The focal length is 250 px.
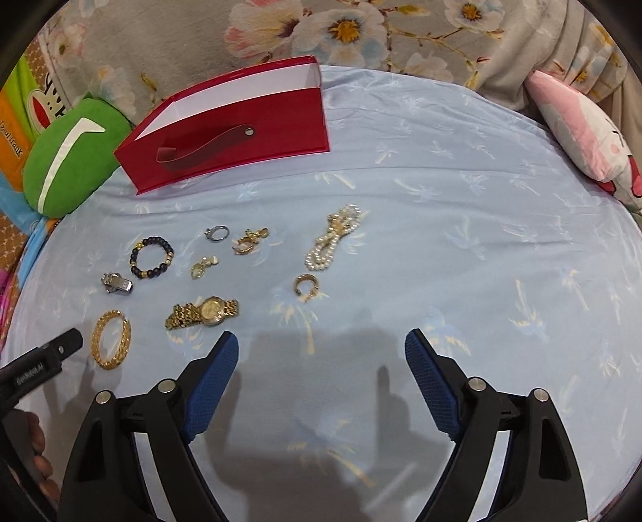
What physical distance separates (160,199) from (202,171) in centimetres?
7.4

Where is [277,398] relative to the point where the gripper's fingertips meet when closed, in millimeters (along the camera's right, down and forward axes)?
(-28, 41, 6)

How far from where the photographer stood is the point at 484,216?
21.1 cm

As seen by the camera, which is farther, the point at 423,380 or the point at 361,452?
the point at 361,452

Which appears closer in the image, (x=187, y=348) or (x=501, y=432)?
(x=501, y=432)

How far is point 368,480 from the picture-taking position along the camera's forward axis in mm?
99

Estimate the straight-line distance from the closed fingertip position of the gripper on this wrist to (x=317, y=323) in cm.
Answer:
3.5

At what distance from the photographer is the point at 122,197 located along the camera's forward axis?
12.62 inches

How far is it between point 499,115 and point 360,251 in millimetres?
528

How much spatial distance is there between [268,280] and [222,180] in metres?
0.180

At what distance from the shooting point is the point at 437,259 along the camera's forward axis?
7.28 inches

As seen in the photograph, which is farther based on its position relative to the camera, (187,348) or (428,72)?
(428,72)

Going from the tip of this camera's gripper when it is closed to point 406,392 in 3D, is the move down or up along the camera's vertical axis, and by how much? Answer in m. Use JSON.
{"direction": "down", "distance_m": 0.036}

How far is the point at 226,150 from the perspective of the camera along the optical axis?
11.11 inches

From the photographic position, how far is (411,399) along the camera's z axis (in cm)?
12.6

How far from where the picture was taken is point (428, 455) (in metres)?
0.103

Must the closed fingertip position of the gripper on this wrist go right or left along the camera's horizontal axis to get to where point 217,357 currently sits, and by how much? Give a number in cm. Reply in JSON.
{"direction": "left", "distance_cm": 4.3}

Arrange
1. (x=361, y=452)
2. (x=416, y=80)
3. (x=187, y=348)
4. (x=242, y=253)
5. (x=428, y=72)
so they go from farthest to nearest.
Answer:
1. (x=428, y=72)
2. (x=416, y=80)
3. (x=242, y=253)
4. (x=187, y=348)
5. (x=361, y=452)

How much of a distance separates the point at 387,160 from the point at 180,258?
26.1cm

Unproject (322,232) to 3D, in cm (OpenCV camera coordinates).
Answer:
(0.0, -3.2, 21.3)

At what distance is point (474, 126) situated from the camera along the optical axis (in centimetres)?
34.9

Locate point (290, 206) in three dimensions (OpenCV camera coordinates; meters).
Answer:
(-0.031, -0.061, 0.237)

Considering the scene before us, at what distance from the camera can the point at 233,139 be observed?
26.9 cm

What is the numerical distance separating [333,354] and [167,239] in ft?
0.697

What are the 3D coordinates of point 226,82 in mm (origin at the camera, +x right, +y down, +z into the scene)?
(-197, -385, 377)

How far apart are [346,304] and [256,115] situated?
0.243m

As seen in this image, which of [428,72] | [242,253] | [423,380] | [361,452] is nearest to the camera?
[423,380]
